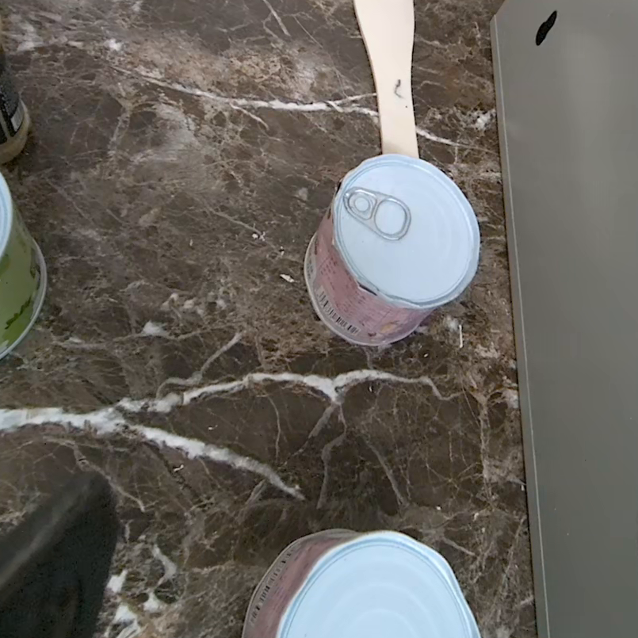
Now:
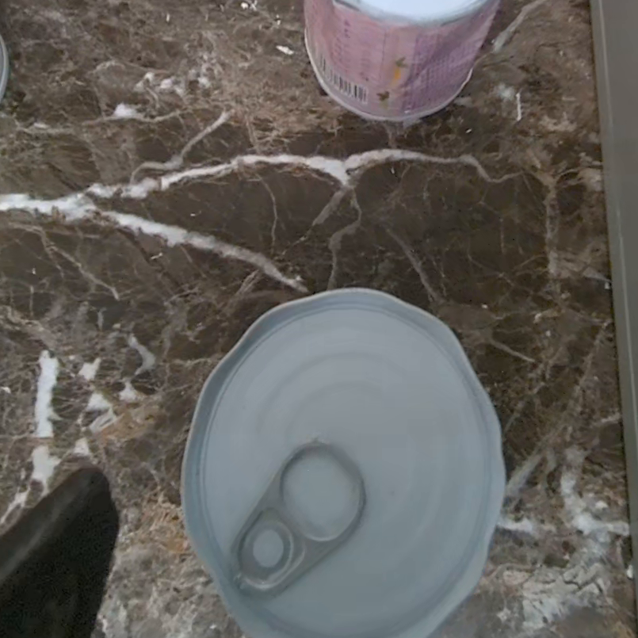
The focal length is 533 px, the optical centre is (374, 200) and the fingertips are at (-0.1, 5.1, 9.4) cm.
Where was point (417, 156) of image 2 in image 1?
[388, 376]
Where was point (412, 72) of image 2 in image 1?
[399, 326]
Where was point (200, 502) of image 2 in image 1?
out of view
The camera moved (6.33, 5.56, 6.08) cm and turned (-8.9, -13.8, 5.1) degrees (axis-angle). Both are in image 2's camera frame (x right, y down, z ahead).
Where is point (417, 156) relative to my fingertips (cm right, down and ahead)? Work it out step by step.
Match in image 1: (388, 376)
Lens distortion: small, but non-square pixels can throw off triangulation
Estimated depth ≈ 21.9 cm
Right of the camera = (x - centre x) * depth / focal length = (417 - 374) * 21.9 / 533 = 1.8 cm
Down from the camera = (y - centre y) * depth / focal length = (156 - 200) * 21.9 / 533 = -1.8 cm
Offset = (right, down, depth) - fingertips = (1.8, -1.8, 21.9) - (-0.1, 5.1, 9.4) = (1.9, -6.9, 12.5) cm
Would the fingertips close on that exact spot? no
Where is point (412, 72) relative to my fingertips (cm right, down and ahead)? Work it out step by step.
Match in image 1: (399, 326)
Lens distortion: small, but non-square pixels can throw off triangulation
Estimated depth ≈ 19.2 cm
Right of the camera ≈ 1.4 cm
Down from the camera ≈ -4.3 cm
Offset = (right, down, depth) - fingertips = (1.4, -4.3, 19.2) - (-0.1, 5.1, 9.4) = (1.5, -9.4, 9.8) cm
Would the fingertips close on that exact spot? no
